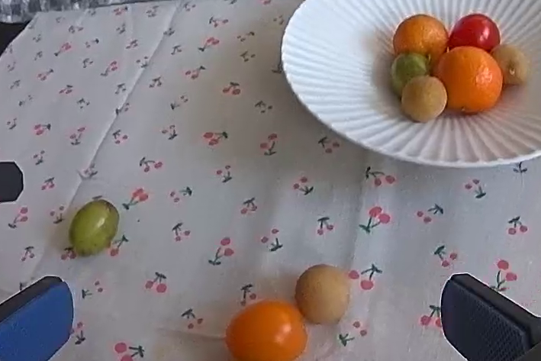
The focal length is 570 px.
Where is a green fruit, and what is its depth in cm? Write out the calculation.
Position in the image: (94, 227)
Opposite edges: (94, 200), (94, 253)
Apparent size = 253 - 200 = 53 px
True size ~ 3.2 cm
Depth = focal length * true size / apparent size = 570 * 3.2 / 53 = 34.4 cm
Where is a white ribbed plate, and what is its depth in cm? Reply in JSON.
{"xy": [339, 37], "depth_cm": 38.3}
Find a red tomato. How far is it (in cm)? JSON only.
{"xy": [475, 30], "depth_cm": 34.4}
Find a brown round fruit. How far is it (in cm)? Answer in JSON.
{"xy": [424, 96], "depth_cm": 31.5}
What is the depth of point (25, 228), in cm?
36.4
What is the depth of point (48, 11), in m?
0.582
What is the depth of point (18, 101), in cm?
47.3
